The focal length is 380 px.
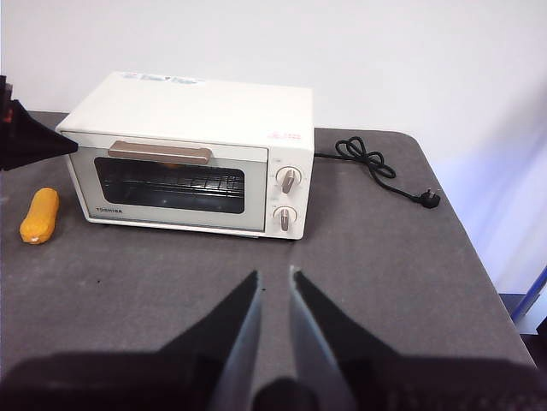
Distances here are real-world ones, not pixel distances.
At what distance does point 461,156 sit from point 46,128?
3.328ft

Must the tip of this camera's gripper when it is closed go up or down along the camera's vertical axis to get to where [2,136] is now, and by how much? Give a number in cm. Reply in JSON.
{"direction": "up", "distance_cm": 10.0}

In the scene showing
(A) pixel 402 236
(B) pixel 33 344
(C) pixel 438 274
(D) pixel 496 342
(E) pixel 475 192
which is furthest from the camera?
(E) pixel 475 192

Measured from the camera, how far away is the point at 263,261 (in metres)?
0.641

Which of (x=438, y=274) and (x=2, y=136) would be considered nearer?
(x=2, y=136)

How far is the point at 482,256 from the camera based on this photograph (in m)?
1.388

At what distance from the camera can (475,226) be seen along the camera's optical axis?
50.62 inches

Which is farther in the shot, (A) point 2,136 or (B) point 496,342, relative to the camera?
(B) point 496,342

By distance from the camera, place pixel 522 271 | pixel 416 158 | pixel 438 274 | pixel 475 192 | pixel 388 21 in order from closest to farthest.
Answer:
1. pixel 438 274
2. pixel 388 21
3. pixel 416 158
4. pixel 475 192
5. pixel 522 271

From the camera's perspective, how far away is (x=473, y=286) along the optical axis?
2.092ft

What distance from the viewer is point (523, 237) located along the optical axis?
52.14 inches

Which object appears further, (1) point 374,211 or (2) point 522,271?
(2) point 522,271

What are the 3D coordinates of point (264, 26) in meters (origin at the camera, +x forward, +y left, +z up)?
(0.855, 0.035, 0.393)

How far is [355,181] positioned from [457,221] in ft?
0.716

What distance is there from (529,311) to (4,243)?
54.40 inches

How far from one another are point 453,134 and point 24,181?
3.340 ft

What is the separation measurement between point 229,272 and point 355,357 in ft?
1.818

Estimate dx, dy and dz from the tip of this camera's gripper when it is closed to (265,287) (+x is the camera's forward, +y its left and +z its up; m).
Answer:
(0.467, 0.023, -0.104)

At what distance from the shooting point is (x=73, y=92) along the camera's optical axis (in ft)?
3.115

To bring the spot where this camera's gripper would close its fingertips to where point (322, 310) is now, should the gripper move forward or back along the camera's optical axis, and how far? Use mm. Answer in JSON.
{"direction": "back", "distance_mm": 34}

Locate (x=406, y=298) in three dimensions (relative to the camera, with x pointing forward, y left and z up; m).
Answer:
(0.606, -0.198, -0.148)

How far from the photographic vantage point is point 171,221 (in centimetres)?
64.1

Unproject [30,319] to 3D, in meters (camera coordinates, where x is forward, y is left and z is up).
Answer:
(0.521, 0.337, -0.156)

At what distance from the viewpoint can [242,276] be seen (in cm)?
61.1

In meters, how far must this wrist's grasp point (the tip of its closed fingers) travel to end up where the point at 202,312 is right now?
0.455

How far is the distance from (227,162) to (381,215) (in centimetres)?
35.3

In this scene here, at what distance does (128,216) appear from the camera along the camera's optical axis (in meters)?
0.635
